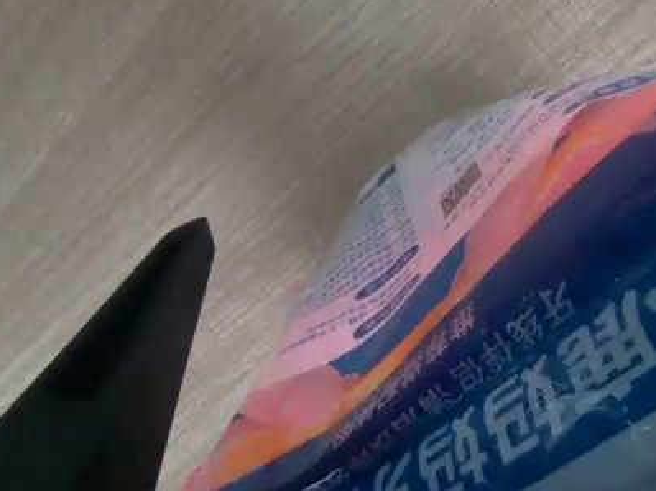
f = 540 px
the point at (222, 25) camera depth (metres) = 0.217
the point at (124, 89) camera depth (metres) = 0.231
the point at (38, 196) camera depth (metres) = 0.250
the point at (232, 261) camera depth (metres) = 0.235
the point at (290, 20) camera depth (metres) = 0.211
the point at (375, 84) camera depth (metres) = 0.208
